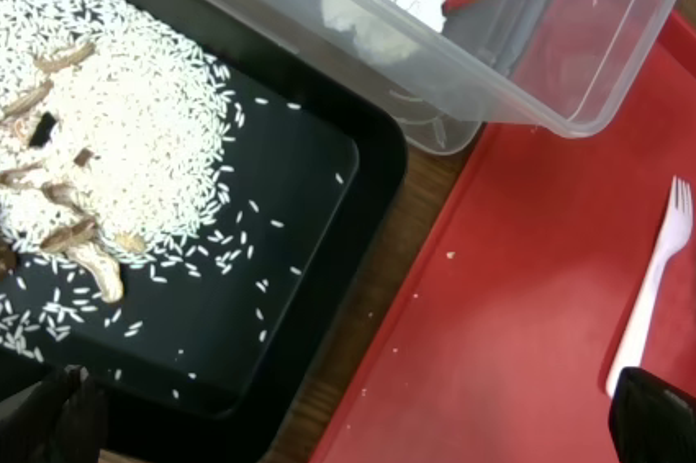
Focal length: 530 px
Query: How far away does the white plastic fork sit from the point where this was shot?
Result: 36.9 centimeters
Query: Which way is the white plastic fork from the gripper, left or right?
Result: right
